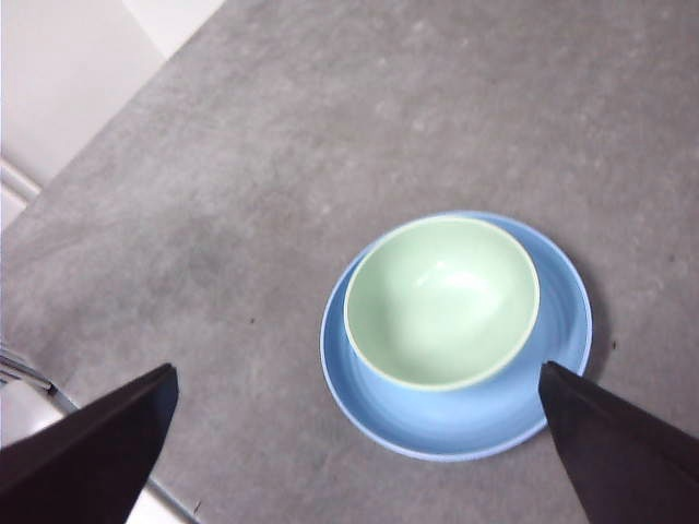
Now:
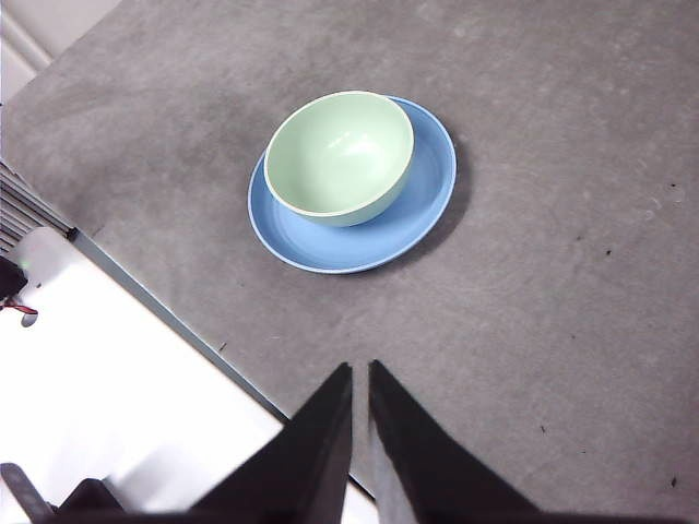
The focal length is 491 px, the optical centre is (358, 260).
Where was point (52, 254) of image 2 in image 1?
[23, 411]
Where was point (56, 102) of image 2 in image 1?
[30, 245]
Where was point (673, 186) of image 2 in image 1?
[670, 260]
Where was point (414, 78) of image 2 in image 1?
[378, 176]
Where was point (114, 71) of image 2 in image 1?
[85, 207]
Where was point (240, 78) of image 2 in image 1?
[207, 198]
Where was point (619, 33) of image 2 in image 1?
[581, 103]
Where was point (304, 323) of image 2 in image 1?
[284, 469]
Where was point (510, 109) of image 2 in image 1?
[480, 197]
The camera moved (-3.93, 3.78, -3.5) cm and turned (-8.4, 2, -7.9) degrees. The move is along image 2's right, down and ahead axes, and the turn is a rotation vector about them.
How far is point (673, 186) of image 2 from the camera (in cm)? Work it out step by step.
Same point in image 1: (670, 260)
Lens distortion: small
Without the rotation = (670, 260) rotated by (8.4, -2, 7.9) degrees = (650, 230)
Shift in y = 230 - 186 = 44 px
Pixels from centre = 230 - 260 = -30 px
Depth = (focal length * move down - pixels from centre * move ahead) / shift = (491 * 3.78 - (-30) * (-3.5)) / 44 = (1855.98 - 105) / 44 = 1750.98 / 44 = 39.8 cm
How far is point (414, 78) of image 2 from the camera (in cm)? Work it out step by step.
Same point in image 1: (378, 176)
Lens distortion: small
Without the rotation = (378, 176) rotated by (8.4, -2, 7.9) degrees = (378, 102)
Shift in x = 378 - 414 = -36 px
Pixels from centre = 378 - 358 = 20 px
Depth = (focal length * move right - pixels from centre * move ahead) / shift = (491 * (-3.93) - 20 * (-3.5)) / (-36) = (-1929.63 - (-70)) / (-36) = -1859.63 / (-36) = 51.7 cm
